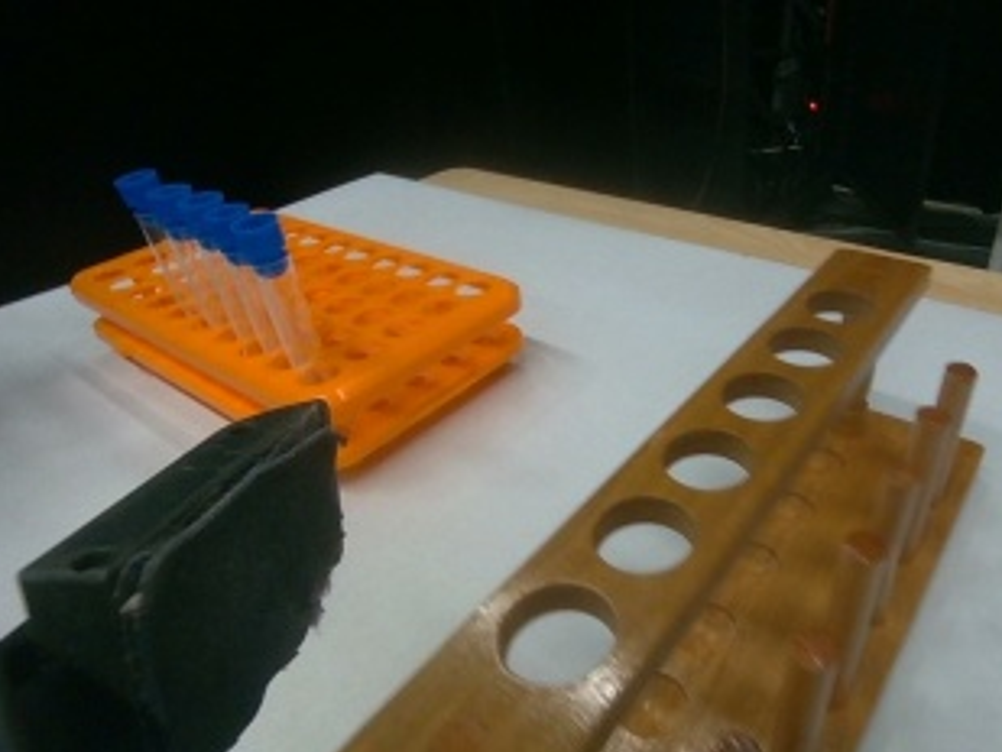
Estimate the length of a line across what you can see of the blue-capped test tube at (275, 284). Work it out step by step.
True size: about 6.6 cm
Edge pixels: (251, 214), (307, 376)
Size in pixels = sqrt((307 - 251)^2 + (376 - 214)^2) = 171 px
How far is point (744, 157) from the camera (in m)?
1.65
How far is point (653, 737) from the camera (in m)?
0.19
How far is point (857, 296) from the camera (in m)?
0.24
